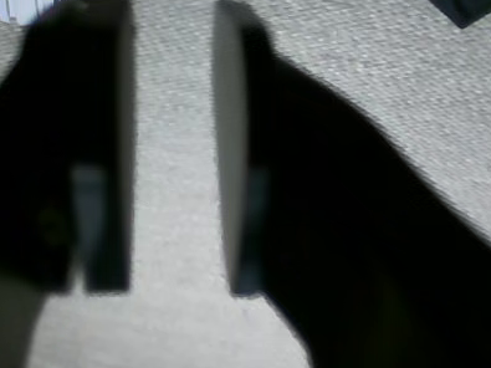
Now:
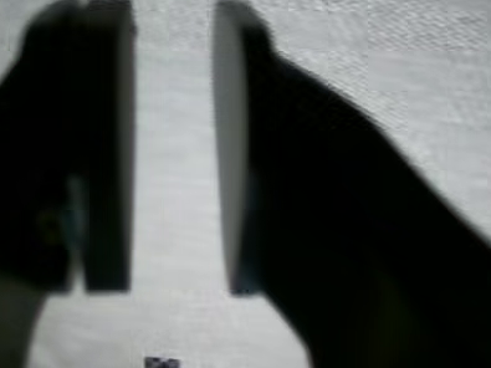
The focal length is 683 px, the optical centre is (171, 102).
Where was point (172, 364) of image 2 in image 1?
out of view
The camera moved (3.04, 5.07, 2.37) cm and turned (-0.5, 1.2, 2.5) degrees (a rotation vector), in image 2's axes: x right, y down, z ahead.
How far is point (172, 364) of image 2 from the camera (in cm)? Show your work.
Match in image 1: out of view, so can't triangulate
Depth: about 132.6 cm
